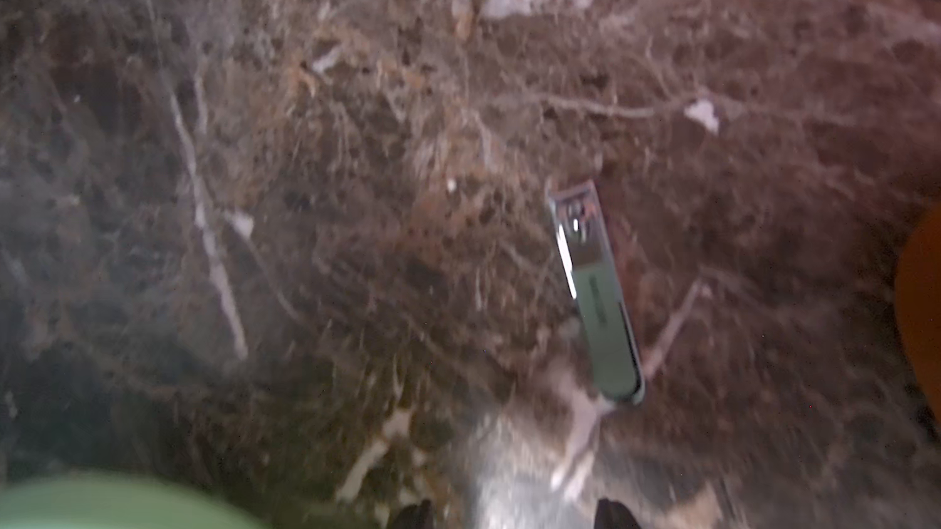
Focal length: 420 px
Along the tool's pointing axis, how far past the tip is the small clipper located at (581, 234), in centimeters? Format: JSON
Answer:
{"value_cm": 4.3}
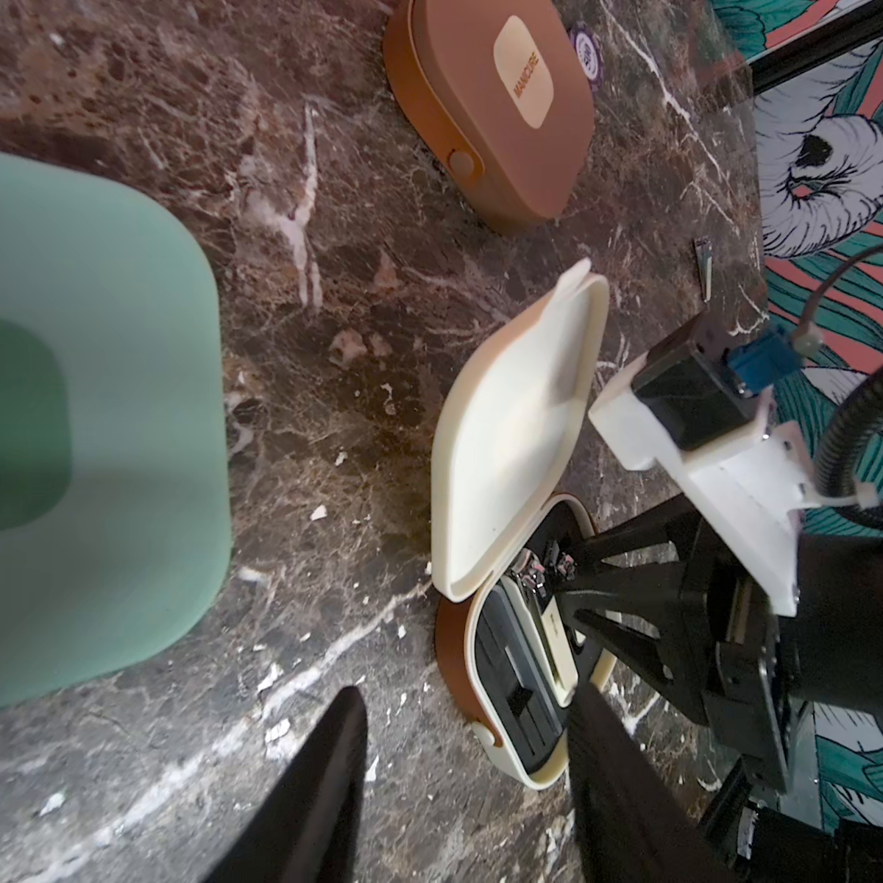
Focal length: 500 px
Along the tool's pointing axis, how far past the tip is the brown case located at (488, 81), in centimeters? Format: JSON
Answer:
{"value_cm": 19.2}
